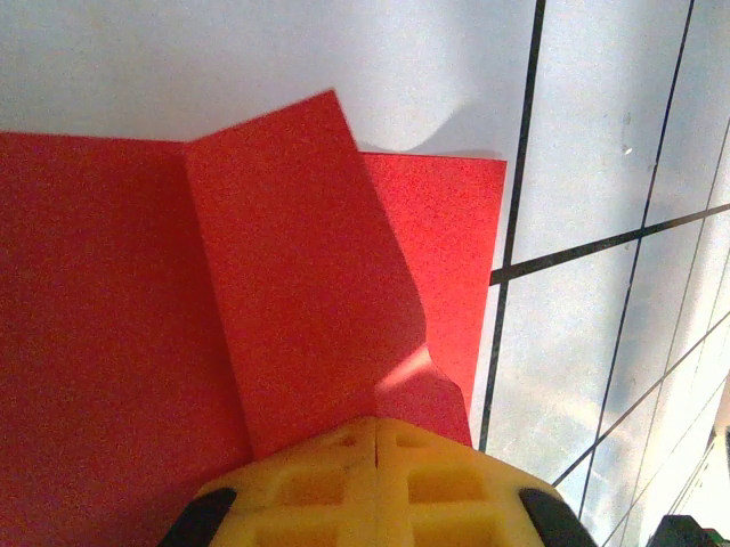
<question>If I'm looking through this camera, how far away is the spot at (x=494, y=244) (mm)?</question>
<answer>107 millimetres.</answer>
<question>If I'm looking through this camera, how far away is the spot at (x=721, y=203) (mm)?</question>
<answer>262 millimetres.</answer>
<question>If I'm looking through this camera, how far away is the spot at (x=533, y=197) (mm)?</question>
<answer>115 millimetres.</answer>
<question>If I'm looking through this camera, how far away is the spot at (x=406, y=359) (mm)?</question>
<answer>92 millimetres.</answer>
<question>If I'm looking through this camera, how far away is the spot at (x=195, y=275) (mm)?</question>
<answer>60 millimetres.</answer>
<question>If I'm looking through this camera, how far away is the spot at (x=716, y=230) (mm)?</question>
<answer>273 millimetres.</answer>
